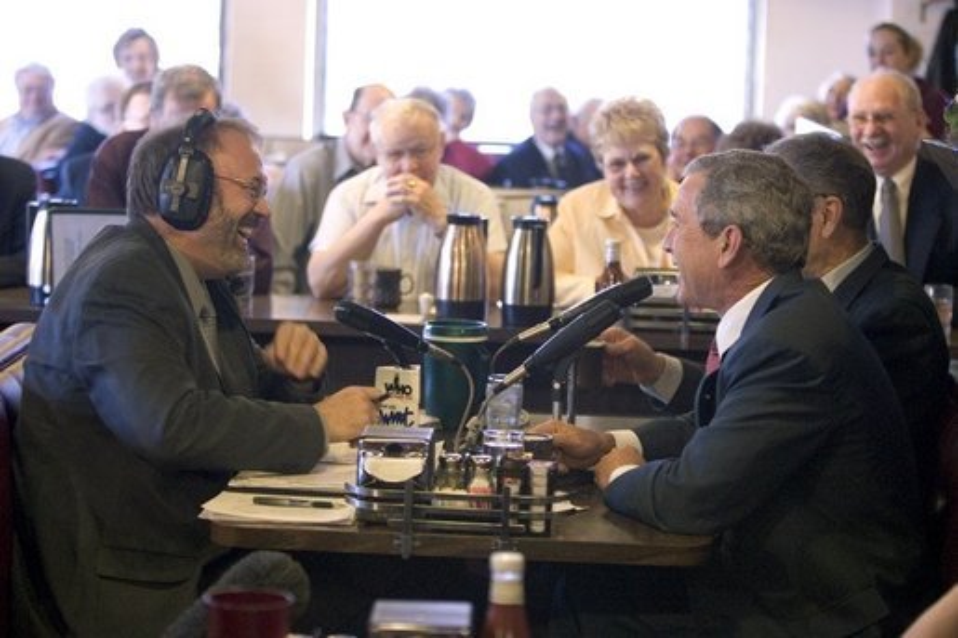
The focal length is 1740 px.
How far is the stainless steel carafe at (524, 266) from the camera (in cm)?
445.7
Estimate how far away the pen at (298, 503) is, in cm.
250.0
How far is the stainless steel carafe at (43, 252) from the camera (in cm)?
449.6
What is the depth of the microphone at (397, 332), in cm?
283.0
